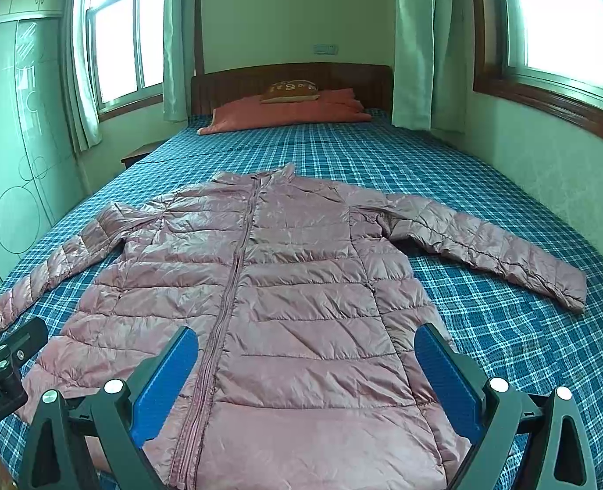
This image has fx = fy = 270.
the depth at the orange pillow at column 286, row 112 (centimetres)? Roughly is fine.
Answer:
Roughly 137 cm from the viewpoint.
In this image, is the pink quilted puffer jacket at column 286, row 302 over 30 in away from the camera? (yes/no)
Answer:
no
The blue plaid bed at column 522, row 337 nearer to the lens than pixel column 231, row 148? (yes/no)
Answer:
yes
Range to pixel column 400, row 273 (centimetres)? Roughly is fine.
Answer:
It's about 34 cm away.
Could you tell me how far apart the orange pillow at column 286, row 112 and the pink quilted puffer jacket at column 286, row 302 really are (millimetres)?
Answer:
Estimated: 1340 mm.
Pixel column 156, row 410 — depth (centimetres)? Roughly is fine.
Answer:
It's 7 cm away.
